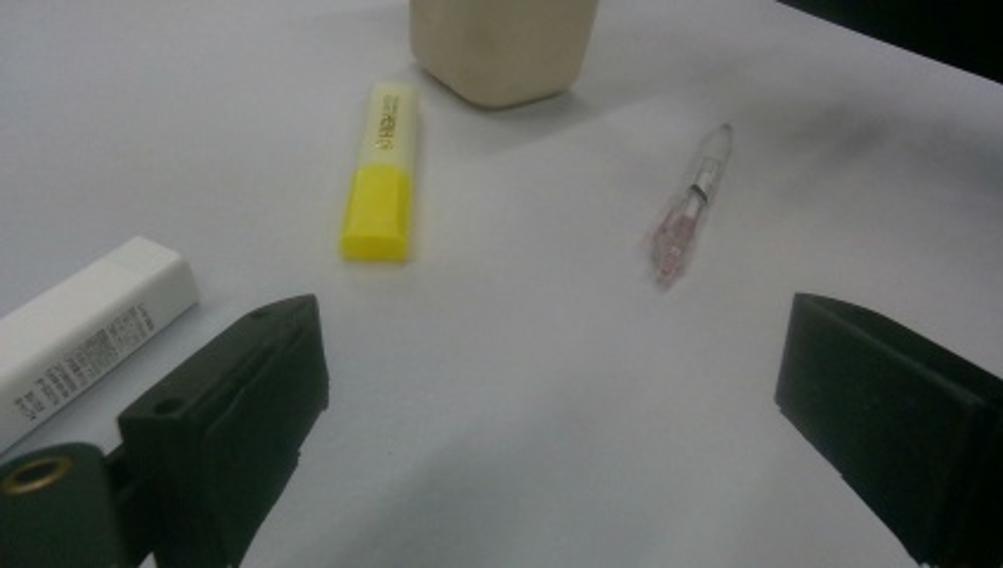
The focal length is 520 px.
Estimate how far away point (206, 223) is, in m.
0.189
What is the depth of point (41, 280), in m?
0.162
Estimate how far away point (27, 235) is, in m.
0.174
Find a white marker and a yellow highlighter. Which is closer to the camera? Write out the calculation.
White marker: at (83, 332), depth ≈ 13.0 cm
Yellow highlighter: at (382, 173), depth ≈ 20.3 cm
Depths: 13.0 < 20.3
Closer: white marker
